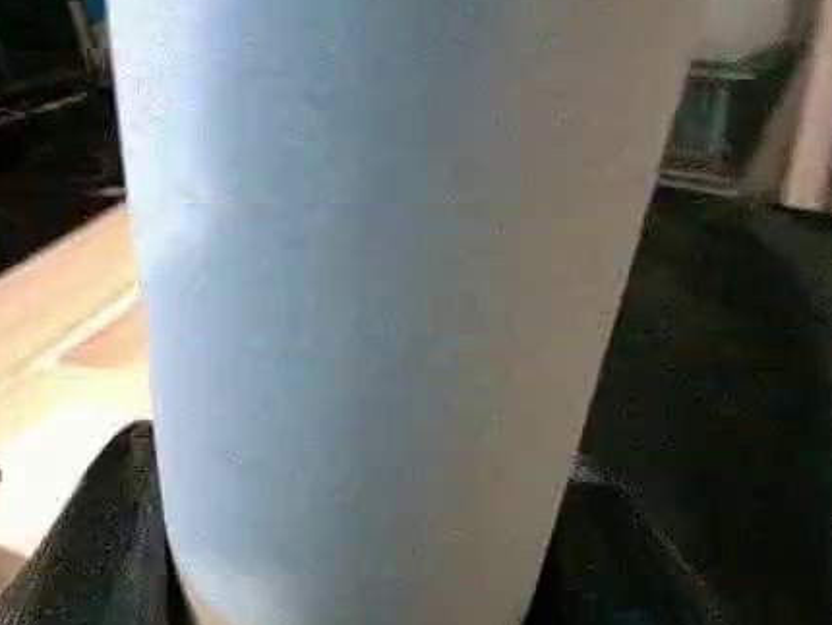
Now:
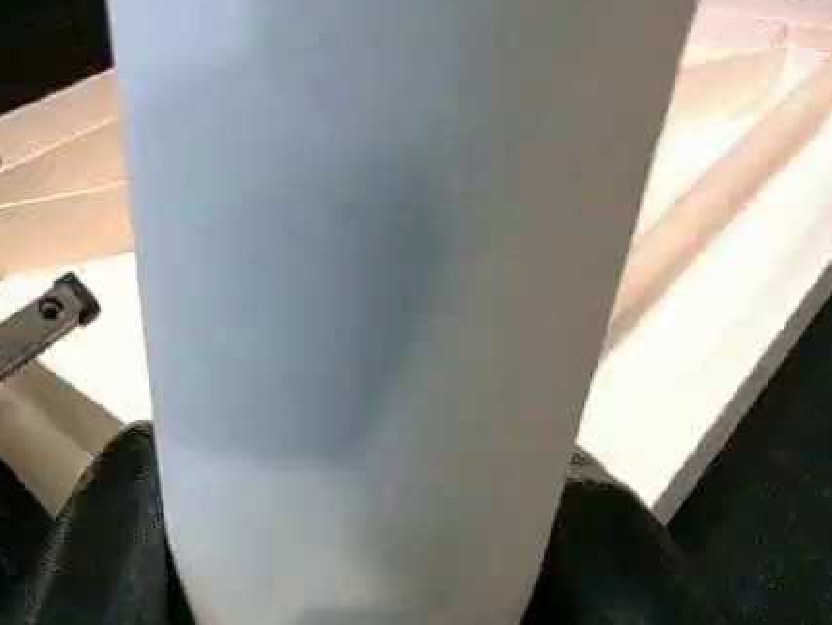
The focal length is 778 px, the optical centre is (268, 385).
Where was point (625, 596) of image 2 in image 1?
on the gripper
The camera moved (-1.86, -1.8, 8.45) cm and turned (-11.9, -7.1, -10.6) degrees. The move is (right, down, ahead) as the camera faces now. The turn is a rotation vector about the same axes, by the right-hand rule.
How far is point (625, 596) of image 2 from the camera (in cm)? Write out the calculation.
Match in image 1: it moves with the camera, so can't triangulate
Estimated depth ≈ 6.4 cm
